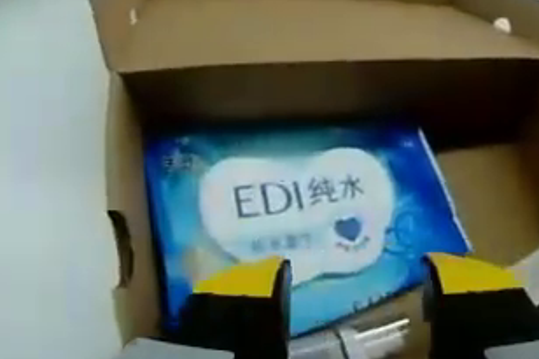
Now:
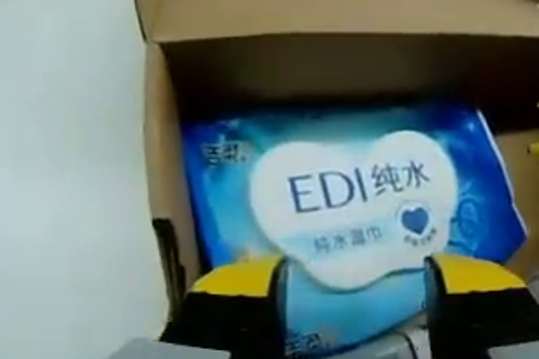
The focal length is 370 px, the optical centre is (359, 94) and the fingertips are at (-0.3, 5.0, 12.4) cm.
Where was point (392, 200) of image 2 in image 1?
[327, 209]
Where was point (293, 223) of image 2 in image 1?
[234, 227]
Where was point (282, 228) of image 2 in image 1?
[225, 231]
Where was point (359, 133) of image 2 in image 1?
[300, 149]
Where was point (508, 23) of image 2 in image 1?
[460, 45]
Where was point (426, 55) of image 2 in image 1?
[372, 78]
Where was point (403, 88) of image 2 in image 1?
[345, 109]
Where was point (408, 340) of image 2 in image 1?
[339, 338]
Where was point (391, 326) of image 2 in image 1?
[321, 324]
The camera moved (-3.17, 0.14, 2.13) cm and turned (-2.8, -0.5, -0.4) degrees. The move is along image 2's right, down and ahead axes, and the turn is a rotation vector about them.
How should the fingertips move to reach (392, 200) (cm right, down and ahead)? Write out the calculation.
Match in image 1: (327, 209)
Lens distortion: small
Corrected for the turn = (327, 209) rotated by (2.8, 0.5, 0.4) degrees = (330, 189)
Disparity in x = 330 - 392 = -62 px
Pixels from centre = 330 - 359 = -29 px
Depth = (focal length * move right - pixels from centre * move ahead) / disparity = (370 * (-3.17) - (-29) * 2.13) / (-62) = (-1172.9 - (-61.77)) / (-62) = -1111.13 / (-62) = 17.9 cm
Right of the camera ≈ 1.6 cm
Down from the camera ≈ 5.3 cm
From the fingertips = (right, down, depth) - fingertips = (1.6, 5.3, 17.9) - (-0.3, 5.0, 12.4) = (1.9, 0.3, 5.5) cm
Between the fingers? no
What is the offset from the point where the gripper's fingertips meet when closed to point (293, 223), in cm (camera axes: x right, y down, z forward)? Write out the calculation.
Match in image 1: (234, 227)
Lens distortion: too large to triangulate
Depth by eye ≈ 15.0 cm
Right of the camera ≈ -2.9 cm
Down from the camera ≈ 5.5 cm
From the fingertips = (right, down, depth) - fingertips = (-2.9, 5.5, 15.0) - (-0.3, 5.0, 12.4) = (-2.6, 0.5, 2.6) cm
Between the fingers? no
